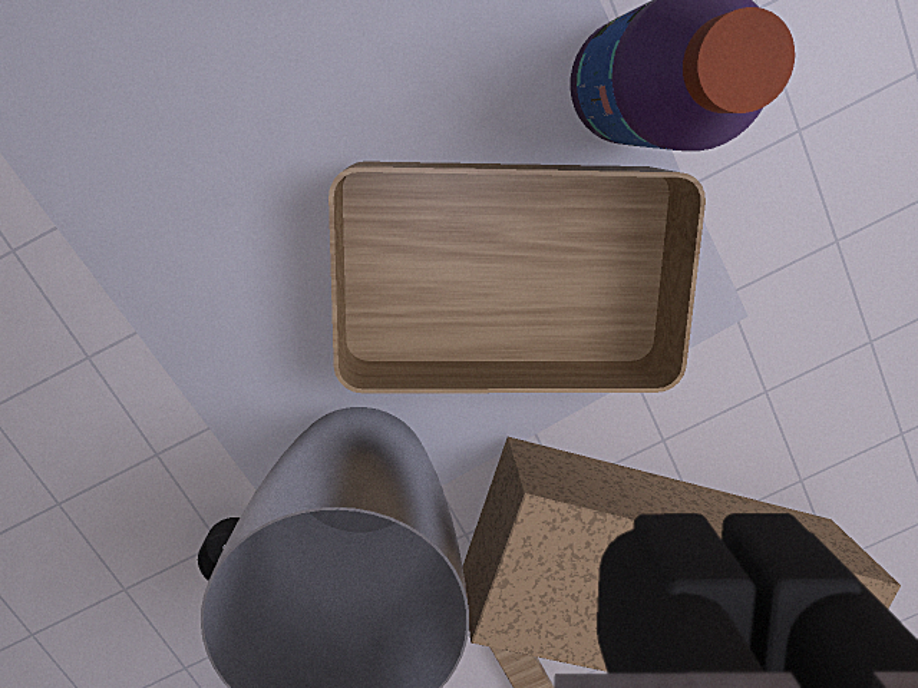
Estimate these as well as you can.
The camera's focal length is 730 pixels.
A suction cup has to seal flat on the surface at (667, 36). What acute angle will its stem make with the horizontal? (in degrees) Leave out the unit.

31

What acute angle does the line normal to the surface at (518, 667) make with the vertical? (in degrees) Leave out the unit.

0

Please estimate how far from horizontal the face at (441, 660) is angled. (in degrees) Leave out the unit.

89

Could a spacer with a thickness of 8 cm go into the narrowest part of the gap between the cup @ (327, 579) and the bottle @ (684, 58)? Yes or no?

yes

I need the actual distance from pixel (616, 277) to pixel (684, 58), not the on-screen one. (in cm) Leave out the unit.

15

